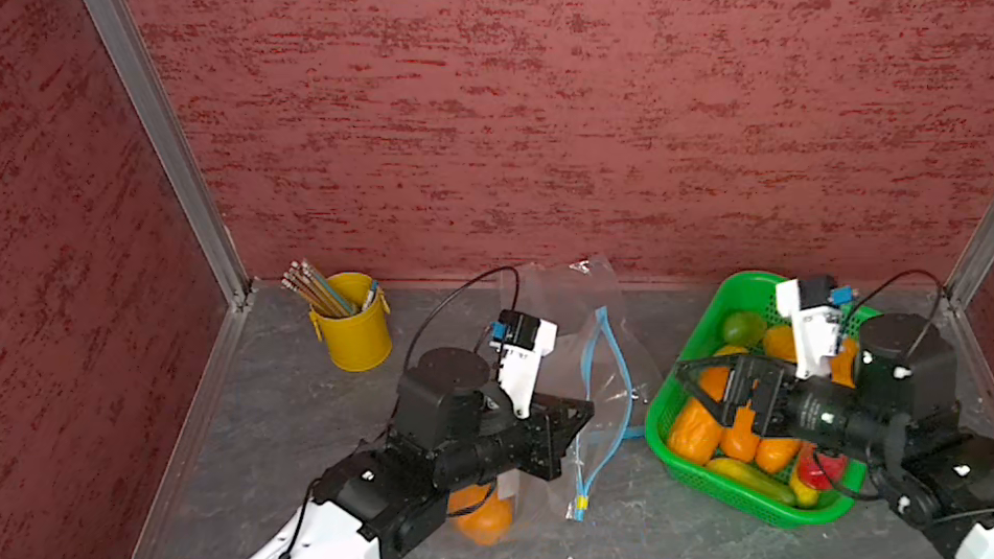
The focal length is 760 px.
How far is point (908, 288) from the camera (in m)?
1.246
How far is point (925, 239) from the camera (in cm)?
119.3
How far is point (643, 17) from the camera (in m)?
0.908
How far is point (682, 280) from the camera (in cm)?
125.3
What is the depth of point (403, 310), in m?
1.207
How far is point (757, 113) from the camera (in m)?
1.010
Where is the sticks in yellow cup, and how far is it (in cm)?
(299, 276), 99.8 cm
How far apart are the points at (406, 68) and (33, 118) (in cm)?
41.1
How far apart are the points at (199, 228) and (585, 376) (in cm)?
72.0
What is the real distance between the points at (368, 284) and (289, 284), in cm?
11.8
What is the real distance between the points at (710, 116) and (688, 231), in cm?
20.4
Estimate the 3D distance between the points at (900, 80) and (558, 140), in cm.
45.0
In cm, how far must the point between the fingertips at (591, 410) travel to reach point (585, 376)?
3.5
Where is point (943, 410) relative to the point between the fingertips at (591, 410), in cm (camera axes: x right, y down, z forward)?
25.5, -1.4, -19.7
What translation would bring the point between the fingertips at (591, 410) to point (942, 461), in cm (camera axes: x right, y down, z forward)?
24.5, 2.2, -21.5
